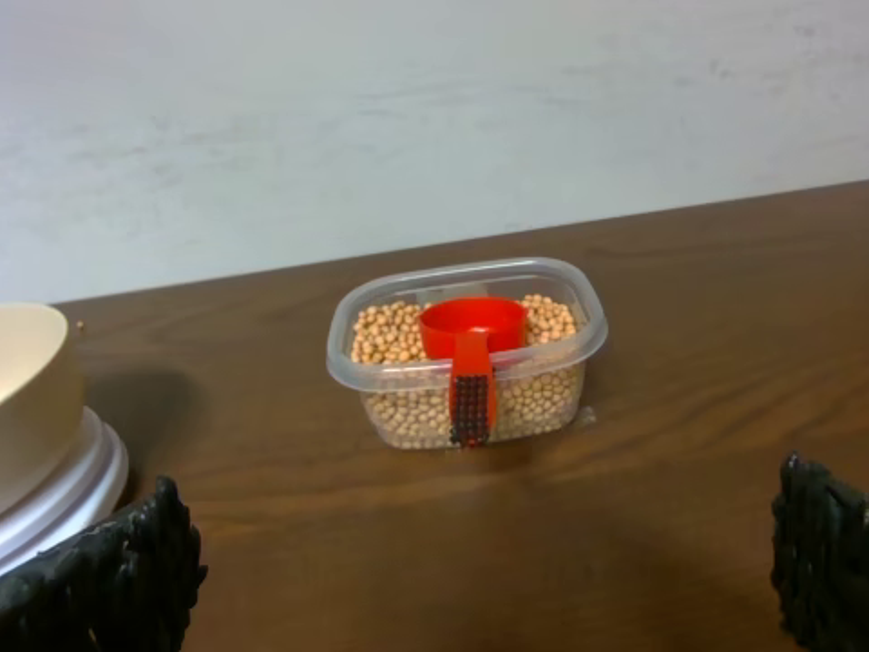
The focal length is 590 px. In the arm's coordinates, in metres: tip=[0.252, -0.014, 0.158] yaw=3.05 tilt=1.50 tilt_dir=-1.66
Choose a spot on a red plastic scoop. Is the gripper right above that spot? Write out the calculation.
Red plastic scoop: pixel (477, 334)
Going straight down, the gripper lands: below the picture
Error right in the picture ≈ -0.007 m
Error up in the picture ≈ 0.215 m
Picture right, in the arm's axes = (cos(yaw), sin(yaw)) = (cos(3.05), sin(3.05)) = (-0.996, 0.091)
Picture up, in the arm's axes = (-sin(yaw), cos(yaw)) = (-0.091, -0.996)
Move = error right × picture right + error up × picture up = -0.007 × (-0.996, 0.091) + 0.215 × (-0.091, -0.996) = (-0.013, -0.215) m
Target = tip + move = (0.252, -0.014) + (-0.013, -0.215) = (0.239, -0.229) m
Distance to move = √((-0.013)² + (-0.215)²) = 0.215 m
Lined up (within 0.02 m)? 0.215 ≥ 0.02, so no
